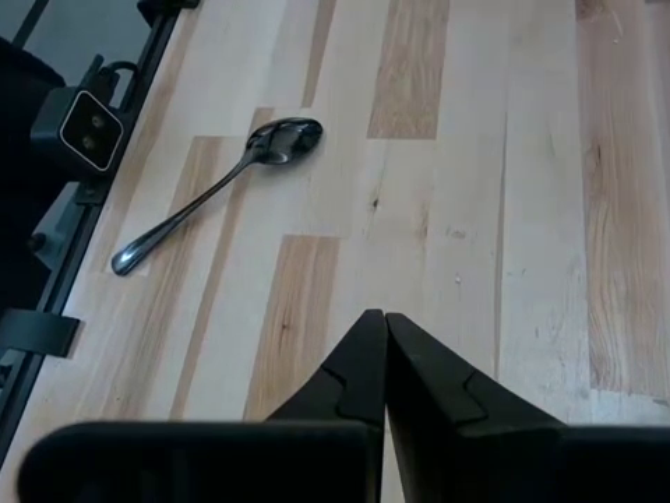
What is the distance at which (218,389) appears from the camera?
0.846ft

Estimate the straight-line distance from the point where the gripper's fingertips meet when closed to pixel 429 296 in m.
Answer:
0.152

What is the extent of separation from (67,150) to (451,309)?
10.36 inches

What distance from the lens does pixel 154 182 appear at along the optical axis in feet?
1.073

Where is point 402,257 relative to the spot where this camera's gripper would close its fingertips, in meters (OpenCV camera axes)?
(0.027, -0.016, 0.158)

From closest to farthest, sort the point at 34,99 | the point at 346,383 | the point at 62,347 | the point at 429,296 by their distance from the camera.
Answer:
the point at 346,383
the point at 429,296
the point at 62,347
the point at 34,99

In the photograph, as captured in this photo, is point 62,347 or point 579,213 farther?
point 62,347

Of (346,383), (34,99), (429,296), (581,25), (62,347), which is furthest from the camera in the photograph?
(34,99)

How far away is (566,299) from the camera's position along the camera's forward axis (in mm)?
239

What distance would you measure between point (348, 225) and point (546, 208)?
117 mm

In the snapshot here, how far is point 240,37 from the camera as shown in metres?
0.369

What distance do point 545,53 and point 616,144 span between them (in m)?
0.083

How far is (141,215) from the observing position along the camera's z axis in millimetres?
317

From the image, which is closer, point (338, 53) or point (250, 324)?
point (250, 324)

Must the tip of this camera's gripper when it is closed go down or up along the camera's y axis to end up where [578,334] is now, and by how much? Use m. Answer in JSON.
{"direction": "down", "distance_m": 0.024}

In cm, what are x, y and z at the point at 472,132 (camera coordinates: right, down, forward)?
(8.9, -7.7, 29.1)

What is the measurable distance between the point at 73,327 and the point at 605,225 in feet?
1.074

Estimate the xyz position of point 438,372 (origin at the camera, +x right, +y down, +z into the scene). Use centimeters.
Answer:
(1.7, 2.0, 7.3)

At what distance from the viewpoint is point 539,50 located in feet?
1.005

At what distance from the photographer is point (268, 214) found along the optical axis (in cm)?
29.7

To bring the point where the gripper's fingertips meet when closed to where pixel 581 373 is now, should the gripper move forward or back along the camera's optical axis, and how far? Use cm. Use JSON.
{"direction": "forward", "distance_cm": 11.5}

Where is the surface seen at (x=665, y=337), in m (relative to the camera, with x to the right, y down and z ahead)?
(0.166, 0.043, 0.222)

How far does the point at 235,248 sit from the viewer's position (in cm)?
29.2

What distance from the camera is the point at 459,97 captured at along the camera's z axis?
0.304 meters

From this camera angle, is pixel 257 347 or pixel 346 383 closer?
pixel 346 383

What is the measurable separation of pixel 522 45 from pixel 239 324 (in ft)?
0.878

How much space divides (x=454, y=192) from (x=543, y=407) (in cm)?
13.1
